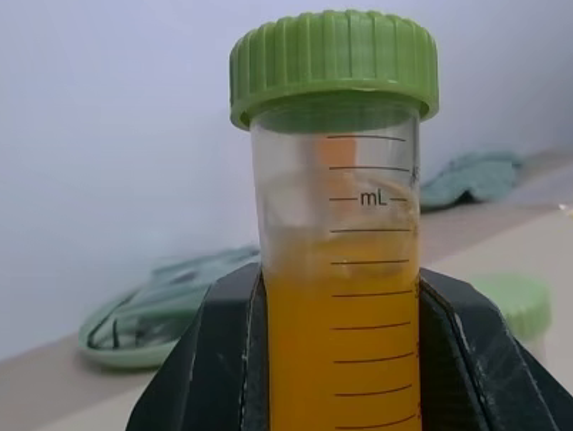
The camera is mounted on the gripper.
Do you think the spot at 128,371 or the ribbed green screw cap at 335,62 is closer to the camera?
Pretty sure it's the ribbed green screw cap at 335,62.
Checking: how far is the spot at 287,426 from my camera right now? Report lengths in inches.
Somewhere near 3.3 in.
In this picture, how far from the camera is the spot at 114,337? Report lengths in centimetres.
Estimated at 50.6 cm.
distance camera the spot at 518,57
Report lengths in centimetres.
I'd say 82.8 cm.
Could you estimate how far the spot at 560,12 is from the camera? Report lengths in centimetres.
Estimated at 84.7 cm.
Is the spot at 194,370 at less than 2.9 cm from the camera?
No.
